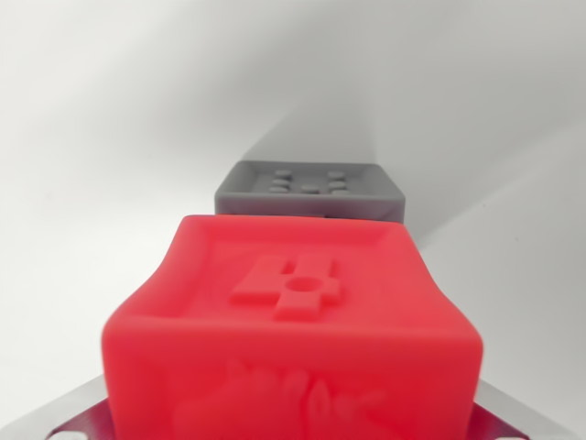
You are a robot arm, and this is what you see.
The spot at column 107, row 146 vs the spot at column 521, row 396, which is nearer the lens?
the spot at column 107, row 146

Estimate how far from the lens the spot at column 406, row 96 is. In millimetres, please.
172 mm

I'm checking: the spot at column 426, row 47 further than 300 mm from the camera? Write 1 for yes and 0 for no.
0

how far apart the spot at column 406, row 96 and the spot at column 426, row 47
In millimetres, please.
18 mm

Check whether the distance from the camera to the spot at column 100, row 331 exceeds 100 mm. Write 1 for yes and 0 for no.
1

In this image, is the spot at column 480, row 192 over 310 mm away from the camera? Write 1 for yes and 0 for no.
0

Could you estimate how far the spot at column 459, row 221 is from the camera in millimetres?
187 mm

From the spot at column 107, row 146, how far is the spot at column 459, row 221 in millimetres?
141 mm

